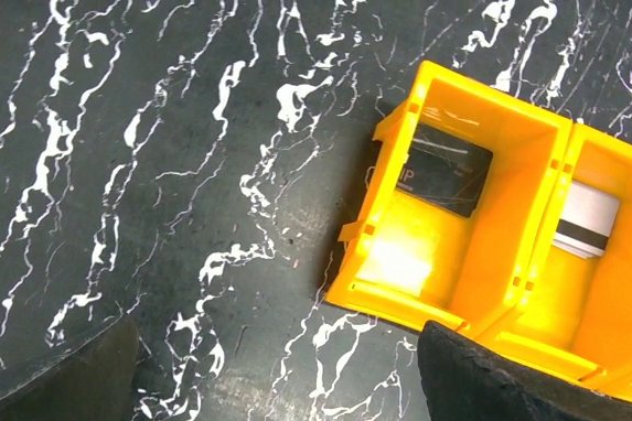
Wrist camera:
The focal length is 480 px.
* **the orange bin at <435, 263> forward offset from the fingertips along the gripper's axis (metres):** 0.18
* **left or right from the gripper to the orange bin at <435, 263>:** right
